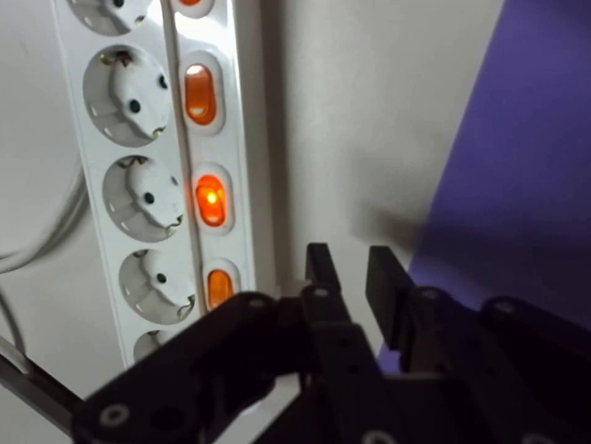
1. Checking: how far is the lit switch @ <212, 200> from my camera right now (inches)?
about 7.2 inches
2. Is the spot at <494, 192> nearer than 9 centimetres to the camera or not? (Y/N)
N
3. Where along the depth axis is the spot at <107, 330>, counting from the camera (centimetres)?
about 27.9 centimetres
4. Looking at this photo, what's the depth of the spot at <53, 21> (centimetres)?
about 21.3 centimetres
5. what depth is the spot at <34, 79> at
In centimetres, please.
about 22.7 centimetres
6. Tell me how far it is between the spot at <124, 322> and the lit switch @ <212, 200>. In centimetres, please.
about 8.0 centimetres
